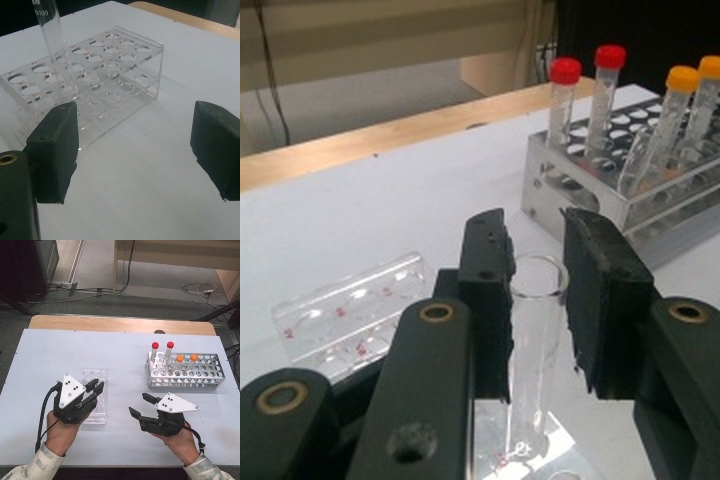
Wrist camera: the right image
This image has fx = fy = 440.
Is point 524,114 more remote from the camera than point 425,158? Answer in JSON.
=> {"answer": true}
From the camera's viewpoint, is point 614,299 closer in than point 391,306? Answer in JSON.
=> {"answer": true}
how far point 378,239 from point 391,306
I need it in meters. A rough figure will do. Answer in JSON.
=> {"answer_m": 0.15}
Given point 378,239 and point 625,344, return the one farther from the camera. Answer in JSON.
=> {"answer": "point 378,239"}
Estimate the distance that separates point 590,247 and point 625,344. I need it in meters. A rough figure will do. Answer in JSON.
=> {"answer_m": 0.02}
